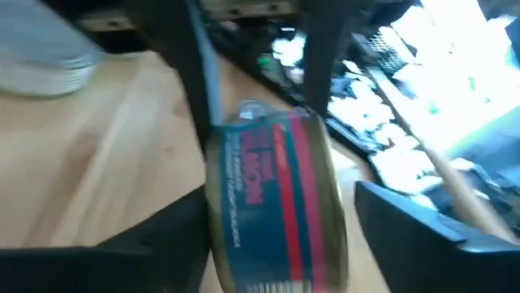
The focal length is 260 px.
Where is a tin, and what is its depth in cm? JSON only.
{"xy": [272, 191], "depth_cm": 8.2}
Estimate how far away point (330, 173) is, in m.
0.083
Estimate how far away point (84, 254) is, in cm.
3.8
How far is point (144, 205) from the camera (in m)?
0.187
